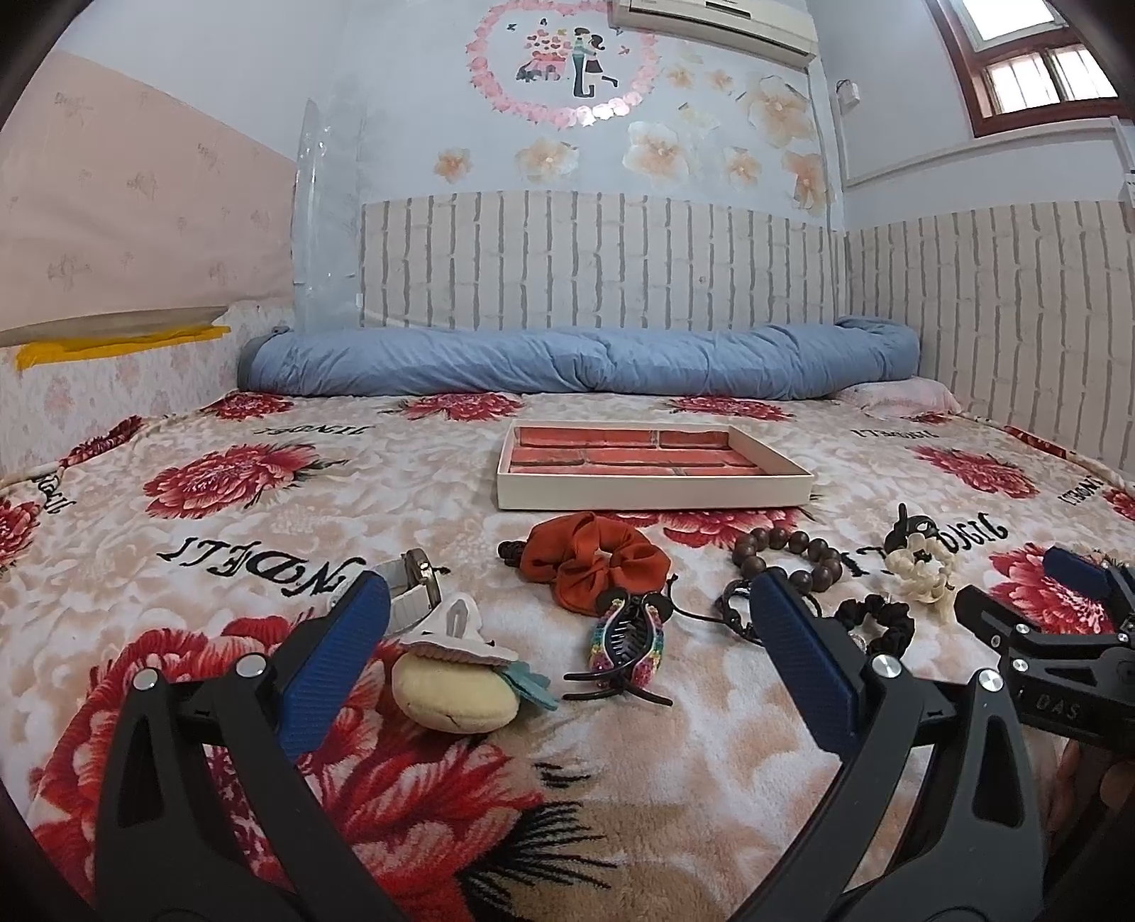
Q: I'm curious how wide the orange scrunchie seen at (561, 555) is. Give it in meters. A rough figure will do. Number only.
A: 0.09
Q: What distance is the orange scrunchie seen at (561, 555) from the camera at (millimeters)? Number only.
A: 278
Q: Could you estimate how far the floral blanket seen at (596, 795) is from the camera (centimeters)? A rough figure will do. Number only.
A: 13
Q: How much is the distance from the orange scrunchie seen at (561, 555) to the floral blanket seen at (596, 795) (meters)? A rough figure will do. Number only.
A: 0.16
